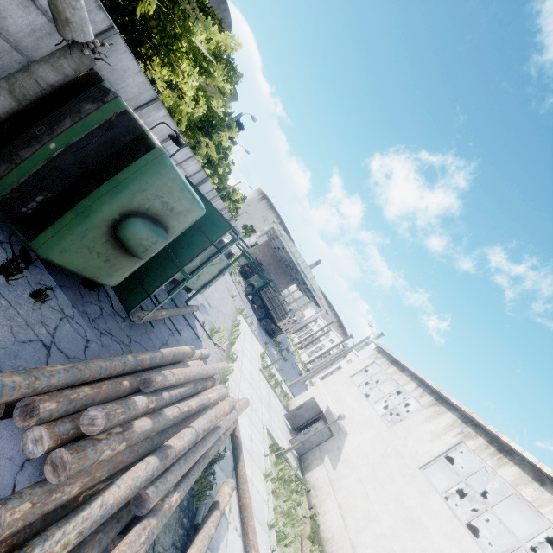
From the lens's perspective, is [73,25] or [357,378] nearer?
[73,25]

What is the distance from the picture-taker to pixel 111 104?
4.94 m

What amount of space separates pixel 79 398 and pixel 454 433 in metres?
13.8

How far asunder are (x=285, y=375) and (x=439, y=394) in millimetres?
16911

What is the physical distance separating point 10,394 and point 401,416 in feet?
78.3

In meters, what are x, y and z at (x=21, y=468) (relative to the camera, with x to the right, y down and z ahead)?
(-3.09, 2.32, 3.34)

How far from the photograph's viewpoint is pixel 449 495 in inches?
871

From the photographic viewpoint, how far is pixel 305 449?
15.0 m

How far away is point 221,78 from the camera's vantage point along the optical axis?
12328 mm

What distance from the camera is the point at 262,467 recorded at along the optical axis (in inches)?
391

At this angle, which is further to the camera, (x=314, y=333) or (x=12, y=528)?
(x=314, y=333)

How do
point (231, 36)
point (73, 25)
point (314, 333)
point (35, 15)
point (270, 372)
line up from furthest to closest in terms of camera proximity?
point (314, 333) > point (270, 372) > point (231, 36) > point (35, 15) > point (73, 25)

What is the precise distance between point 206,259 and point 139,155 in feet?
18.6

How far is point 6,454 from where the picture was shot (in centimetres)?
329

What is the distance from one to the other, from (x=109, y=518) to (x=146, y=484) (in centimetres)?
51

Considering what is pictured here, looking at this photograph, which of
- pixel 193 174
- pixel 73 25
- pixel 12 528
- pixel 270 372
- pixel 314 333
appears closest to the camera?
pixel 12 528

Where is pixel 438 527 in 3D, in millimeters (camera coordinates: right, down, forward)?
(5333, 8263, 9102)

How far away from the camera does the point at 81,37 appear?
4500mm

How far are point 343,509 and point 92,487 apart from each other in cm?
1139

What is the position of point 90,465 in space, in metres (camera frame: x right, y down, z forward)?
(-2.19, 2.22, 3.25)

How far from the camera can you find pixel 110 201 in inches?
189

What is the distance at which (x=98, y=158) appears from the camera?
5.24m

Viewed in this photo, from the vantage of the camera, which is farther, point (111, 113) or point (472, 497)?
point (472, 497)
